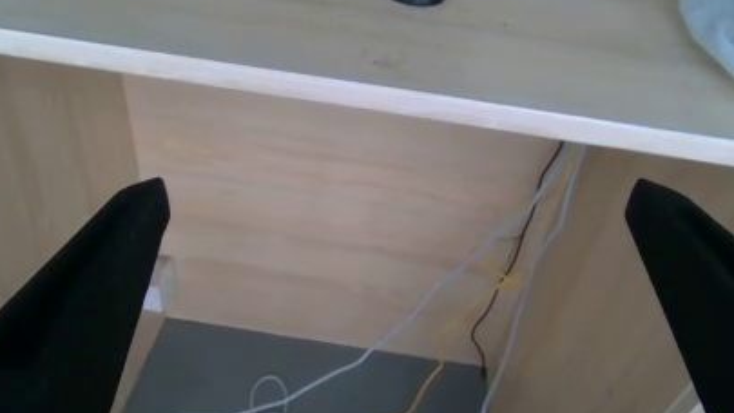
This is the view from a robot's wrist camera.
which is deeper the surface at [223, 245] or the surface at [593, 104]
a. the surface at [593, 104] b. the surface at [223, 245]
b. the surface at [223, 245]
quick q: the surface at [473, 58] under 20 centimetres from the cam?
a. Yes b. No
b. No
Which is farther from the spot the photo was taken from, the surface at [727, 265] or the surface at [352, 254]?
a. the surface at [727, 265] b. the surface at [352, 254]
b. the surface at [352, 254]
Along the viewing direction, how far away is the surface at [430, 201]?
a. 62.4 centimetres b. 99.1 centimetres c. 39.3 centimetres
b. 99.1 centimetres
